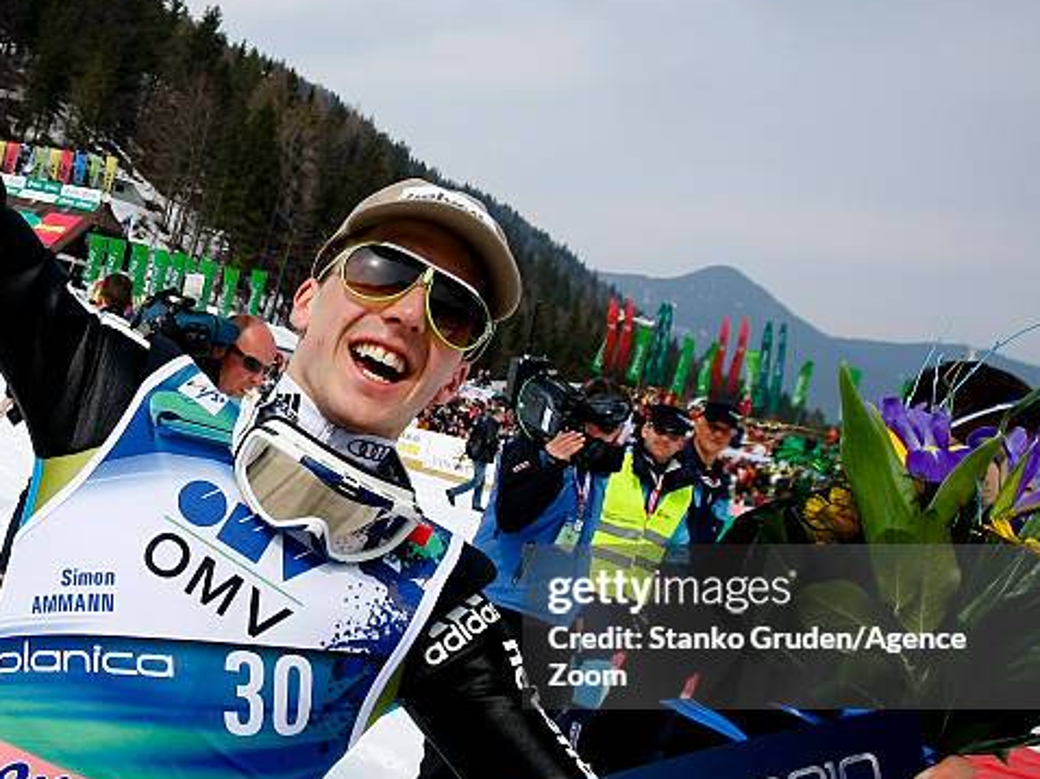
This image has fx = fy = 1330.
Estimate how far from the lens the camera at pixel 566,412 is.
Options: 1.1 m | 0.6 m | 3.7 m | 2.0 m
3.7 m
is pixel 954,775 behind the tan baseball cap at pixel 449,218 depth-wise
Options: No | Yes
No
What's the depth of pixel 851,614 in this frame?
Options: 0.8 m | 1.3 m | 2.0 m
1.3 m
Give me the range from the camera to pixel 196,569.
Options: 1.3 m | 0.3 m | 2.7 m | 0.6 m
1.3 m
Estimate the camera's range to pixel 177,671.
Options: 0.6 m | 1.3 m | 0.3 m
1.3 m
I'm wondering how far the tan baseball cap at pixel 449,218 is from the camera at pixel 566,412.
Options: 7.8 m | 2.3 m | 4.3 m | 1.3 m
2.3 m
